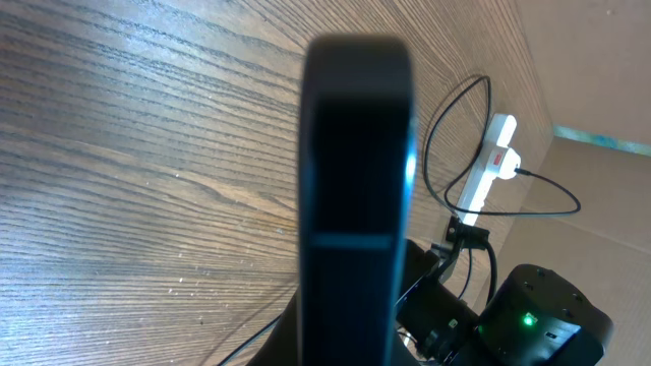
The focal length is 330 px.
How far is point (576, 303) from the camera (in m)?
0.240
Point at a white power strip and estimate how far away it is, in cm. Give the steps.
Position in the image: (495, 164)
Opposite edges: (477, 210), (515, 118)
Size in the image = √((515 − 477)² + (210 − 118)²) = 100 px
True size ≈ 17.4 cm
Depth = focal length × true size ÷ size in the image = 330 × 17.4 ÷ 100 = 57.4 cm
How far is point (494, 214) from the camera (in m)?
0.754
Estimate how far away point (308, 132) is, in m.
0.043
